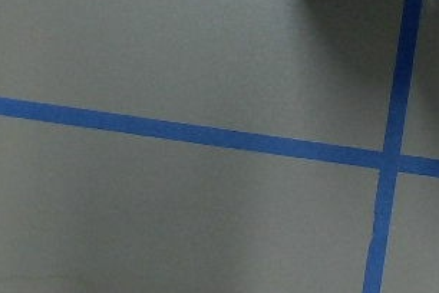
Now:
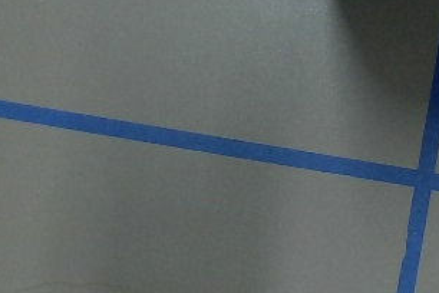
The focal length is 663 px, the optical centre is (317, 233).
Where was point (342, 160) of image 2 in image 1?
[305, 143]
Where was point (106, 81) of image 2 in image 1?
[60, 67]
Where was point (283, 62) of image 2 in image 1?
[242, 44]
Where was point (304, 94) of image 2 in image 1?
[265, 76]
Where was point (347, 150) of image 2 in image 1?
[311, 133]
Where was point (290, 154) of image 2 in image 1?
[252, 138]
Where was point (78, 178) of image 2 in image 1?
[33, 169]
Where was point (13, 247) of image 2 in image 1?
out of view
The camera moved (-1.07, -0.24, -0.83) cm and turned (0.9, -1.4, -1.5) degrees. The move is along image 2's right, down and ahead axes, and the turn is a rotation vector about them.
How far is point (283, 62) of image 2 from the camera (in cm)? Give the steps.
In image 1: (242, 44)
Lens distortion: small
Corrected for the turn = (242, 44) rotated by (-0.9, 1.4, 1.5) degrees = (263, 54)
Parallax in x = 263 − 283 = -20 px
Pixels from centre = 263 − 317 = -54 px
Depth = (focal length × move right − pixels from centre × move ahead) / parallax = (663 × (-1.07) − (-54) × (-0.83)) / (-20) = (-709.41 − 44.82) / (-20) = -754.23 / (-20) = 37.7 cm
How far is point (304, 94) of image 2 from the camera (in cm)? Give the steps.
In image 1: (265, 76)
Lens distortion: small
Corrected for the turn = (265, 76) rotated by (-0.9, 1.4, 1.5) degrees = (285, 86)
Parallax in x = 285 − 304 = -19 px
Pixels from centre = 285 − 317 = -32 px
Depth = (focal length × move right − pixels from centre × move ahead) / parallax = (663 × (-1.07) − (-32) × (-0.83)) / (-19) = (-709.41 − 26.56) / (-19) = -735.97 / (-19) = 38.7 cm
